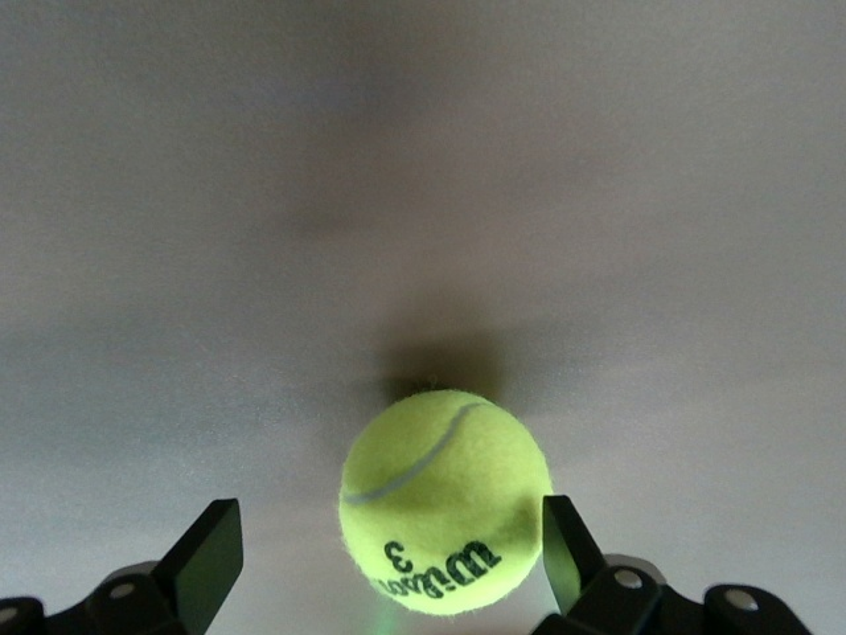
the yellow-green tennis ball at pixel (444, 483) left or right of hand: Right
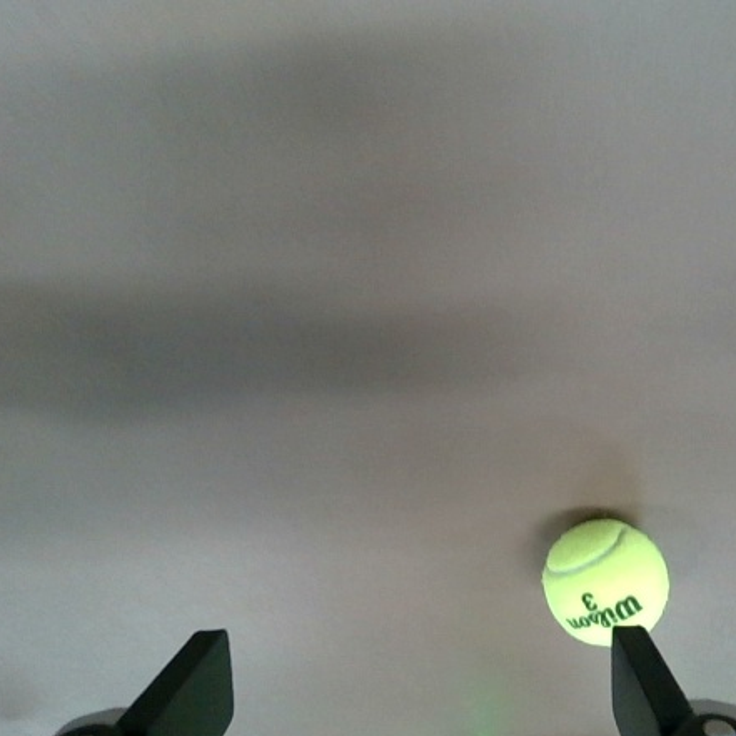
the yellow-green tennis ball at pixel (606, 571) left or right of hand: Right
